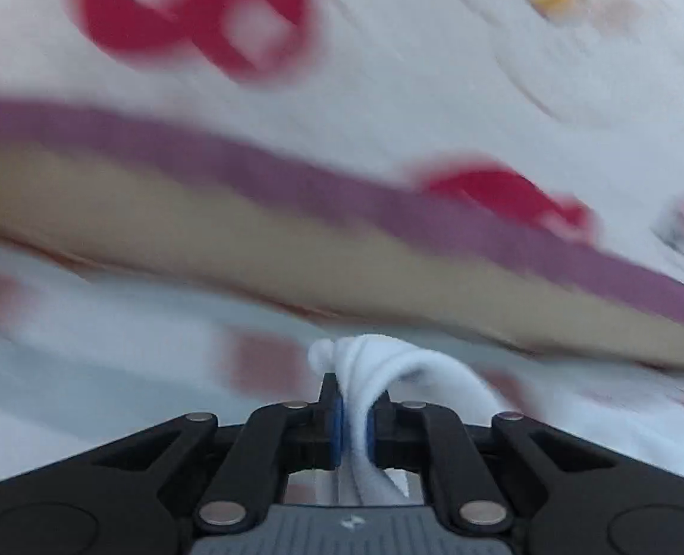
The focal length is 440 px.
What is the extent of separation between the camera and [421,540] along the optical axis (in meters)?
0.06

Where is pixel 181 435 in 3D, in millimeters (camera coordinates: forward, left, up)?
(86, 34, -33)

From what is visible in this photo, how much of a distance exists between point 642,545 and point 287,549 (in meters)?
0.05

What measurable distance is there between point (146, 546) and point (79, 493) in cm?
1.7

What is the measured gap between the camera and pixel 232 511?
0.06m

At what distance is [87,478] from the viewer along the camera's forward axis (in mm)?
63

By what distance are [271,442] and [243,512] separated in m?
0.02

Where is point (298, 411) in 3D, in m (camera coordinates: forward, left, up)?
(0.103, 0.010, -0.031)

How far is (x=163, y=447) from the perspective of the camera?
0.275 feet

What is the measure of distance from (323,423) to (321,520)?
0.139ft

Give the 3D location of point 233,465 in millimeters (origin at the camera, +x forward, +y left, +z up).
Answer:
(76, 20, -34)

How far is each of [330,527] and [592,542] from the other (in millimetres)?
39

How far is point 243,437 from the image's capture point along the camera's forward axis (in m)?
0.09

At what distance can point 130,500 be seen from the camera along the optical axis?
0.06 meters

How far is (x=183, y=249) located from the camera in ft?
0.91

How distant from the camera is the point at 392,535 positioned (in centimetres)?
5.7

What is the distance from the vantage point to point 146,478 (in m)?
0.07
